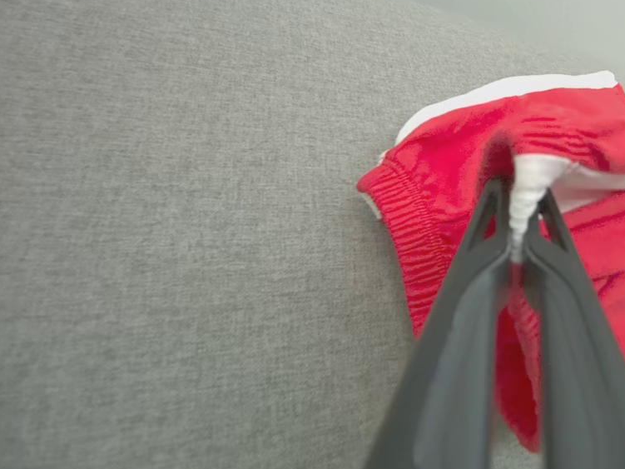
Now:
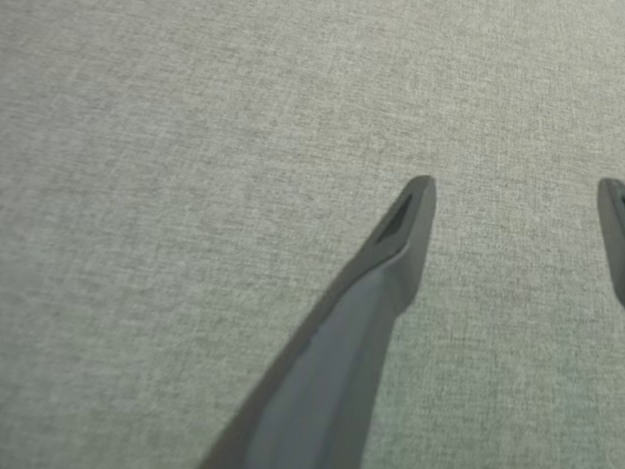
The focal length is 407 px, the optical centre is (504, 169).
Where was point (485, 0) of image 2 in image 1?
[189, 182]
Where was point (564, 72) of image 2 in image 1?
[315, 290]
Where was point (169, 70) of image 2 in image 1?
out of view
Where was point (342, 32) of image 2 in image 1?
out of view
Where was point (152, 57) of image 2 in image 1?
out of view
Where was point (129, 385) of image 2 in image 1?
out of view
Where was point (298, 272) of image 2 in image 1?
out of view
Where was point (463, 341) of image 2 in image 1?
out of view
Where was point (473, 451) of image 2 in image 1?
out of view
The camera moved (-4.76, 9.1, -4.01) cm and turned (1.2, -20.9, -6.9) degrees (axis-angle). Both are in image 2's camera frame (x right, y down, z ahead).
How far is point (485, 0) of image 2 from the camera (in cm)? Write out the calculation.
Match in image 1: (189, 182)
Lens distortion: too large to triangulate
Depth by eye ~ 22.4 cm
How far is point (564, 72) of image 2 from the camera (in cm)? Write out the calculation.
Match in image 1: (315, 290)
Lens distortion: small
With the camera's turn undone = (315, 290) rotated by (-1.2, 20.9, 6.9) degrees = (463, 274)
Parallax in y = 274 - 72 = 202 px
Pixels from centre = 274 - 169 = 105 px
Depth = (focal length * move down - pixels from centre * move ahead) / parallax = (407 * 9.1 - 105 * (-4.01)) / 202 = (3703.7 - (-421.05)) / 202 = 4124.75 / 202 = 20.4 cm
